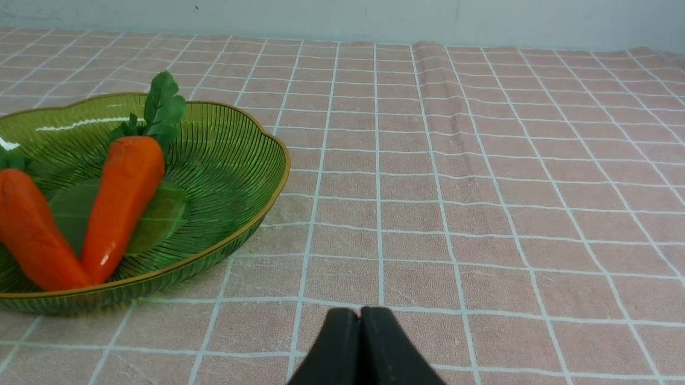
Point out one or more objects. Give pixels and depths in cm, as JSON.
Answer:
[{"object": "green plate", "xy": [233, 161], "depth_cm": 44.5}]

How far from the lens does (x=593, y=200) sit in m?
0.438

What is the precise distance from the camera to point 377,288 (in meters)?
0.346

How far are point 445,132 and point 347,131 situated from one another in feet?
0.310

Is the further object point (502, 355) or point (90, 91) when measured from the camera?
point (90, 91)

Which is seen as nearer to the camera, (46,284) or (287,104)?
(46,284)

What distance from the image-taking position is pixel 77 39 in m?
0.702

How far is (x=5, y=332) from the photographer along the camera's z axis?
30.4 cm

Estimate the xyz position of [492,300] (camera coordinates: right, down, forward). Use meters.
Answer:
(0.094, 0.068, 0.340)

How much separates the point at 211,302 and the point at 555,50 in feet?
1.944

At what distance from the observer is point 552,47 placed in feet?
2.414

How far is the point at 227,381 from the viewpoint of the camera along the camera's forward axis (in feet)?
0.928

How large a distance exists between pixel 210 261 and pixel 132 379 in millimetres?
81

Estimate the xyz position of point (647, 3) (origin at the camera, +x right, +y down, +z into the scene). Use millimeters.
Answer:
(380, -236, 693)

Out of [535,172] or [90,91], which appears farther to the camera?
[90,91]

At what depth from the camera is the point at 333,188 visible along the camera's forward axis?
43.9 centimetres

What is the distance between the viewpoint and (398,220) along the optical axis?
407 mm

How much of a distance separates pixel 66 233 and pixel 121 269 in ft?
0.201
